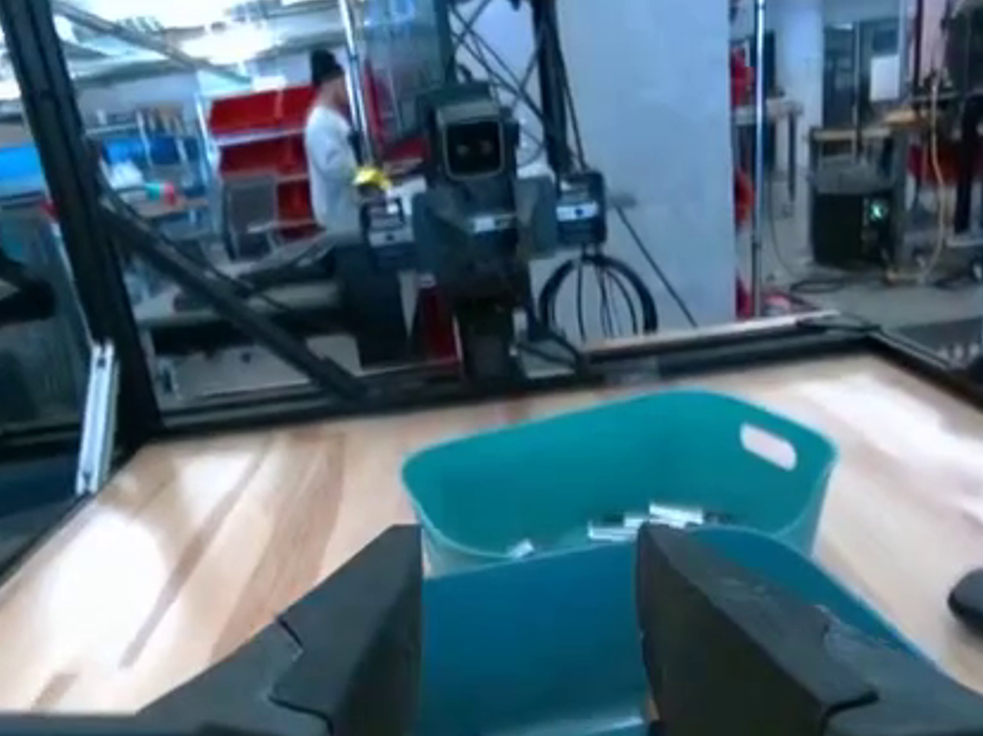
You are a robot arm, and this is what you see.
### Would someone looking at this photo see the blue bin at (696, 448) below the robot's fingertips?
No.

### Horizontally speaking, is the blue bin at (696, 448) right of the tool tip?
Yes

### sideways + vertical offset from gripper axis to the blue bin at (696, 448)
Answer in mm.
Right by 136 millimetres, down by 116 millimetres.

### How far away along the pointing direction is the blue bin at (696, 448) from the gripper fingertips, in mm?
Roughly 335 millimetres.

